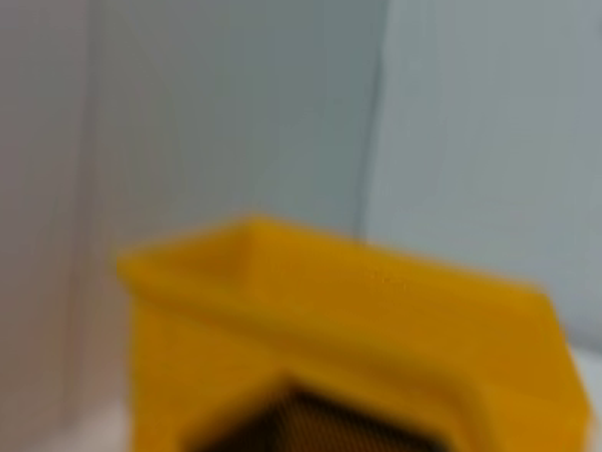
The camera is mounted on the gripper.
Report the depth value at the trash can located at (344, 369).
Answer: 16.4 inches.
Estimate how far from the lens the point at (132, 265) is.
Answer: 17.8 inches.
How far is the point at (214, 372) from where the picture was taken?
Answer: 17.6 inches.
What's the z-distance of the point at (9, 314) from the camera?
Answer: 18.8 inches.
